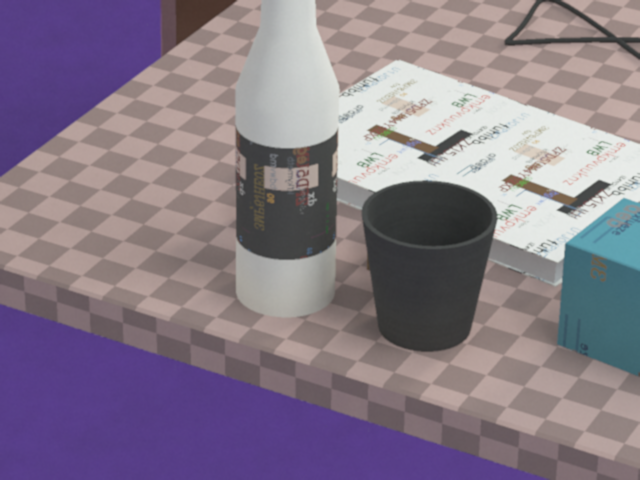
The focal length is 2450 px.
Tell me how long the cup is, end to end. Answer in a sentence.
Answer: The estimate for the length of the cup is 10 cm.
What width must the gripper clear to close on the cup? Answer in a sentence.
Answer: The cup is approximately 7 cm in width.
